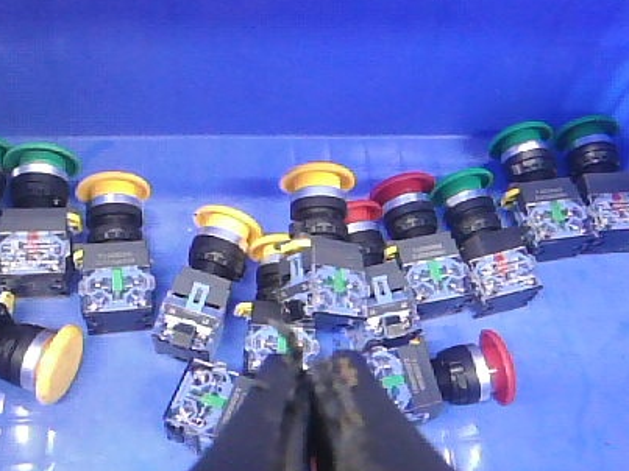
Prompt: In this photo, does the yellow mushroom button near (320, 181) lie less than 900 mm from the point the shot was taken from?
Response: Yep.

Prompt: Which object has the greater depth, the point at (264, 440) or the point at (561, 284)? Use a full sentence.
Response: Between the point at (264, 440) and the point at (561, 284), the object deeper in the scene is the point at (561, 284).

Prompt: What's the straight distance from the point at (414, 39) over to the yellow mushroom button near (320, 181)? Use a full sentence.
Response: The real-world distance between the point at (414, 39) and the yellow mushroom button near (320, 181) is approximately 94 mm.

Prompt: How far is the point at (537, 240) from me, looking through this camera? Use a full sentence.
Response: The point at (537, 240) lies at roughly 422 mm from the camera.

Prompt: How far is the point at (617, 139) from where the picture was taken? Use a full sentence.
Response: Seen from the camera, the point at (617, 139) lies at a depth of 464 mm.

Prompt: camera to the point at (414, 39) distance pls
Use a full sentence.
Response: From where the picture was taken, the point at (414, 39) is about 405 mm away.

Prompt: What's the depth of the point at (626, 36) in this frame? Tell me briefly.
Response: The scene depth at the point at (626, 36) is 423 mm.

